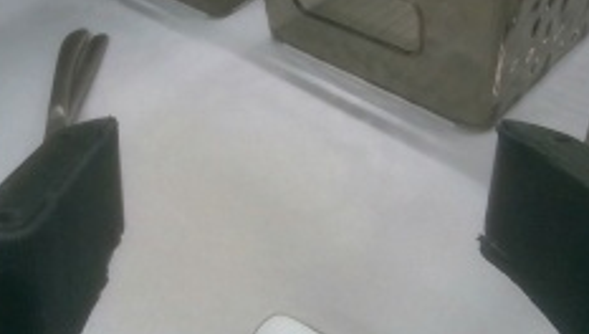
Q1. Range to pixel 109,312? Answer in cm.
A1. 22.0 cm

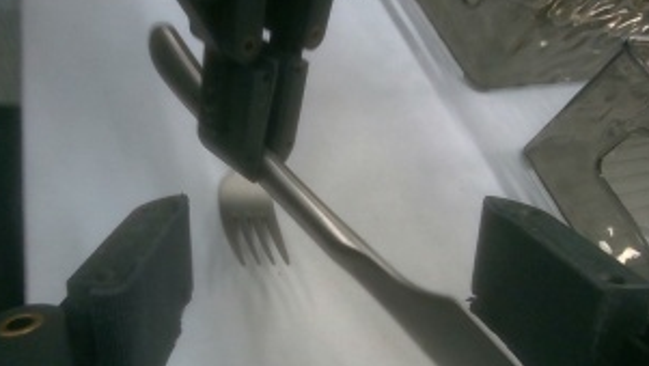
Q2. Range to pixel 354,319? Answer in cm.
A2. 18.7 cm

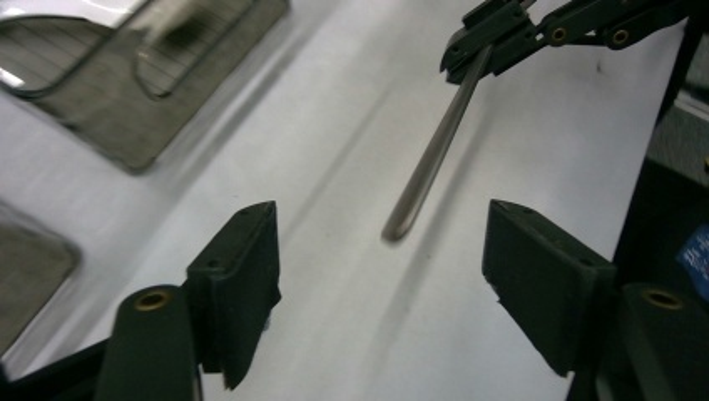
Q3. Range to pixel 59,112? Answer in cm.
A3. 13.6 cm

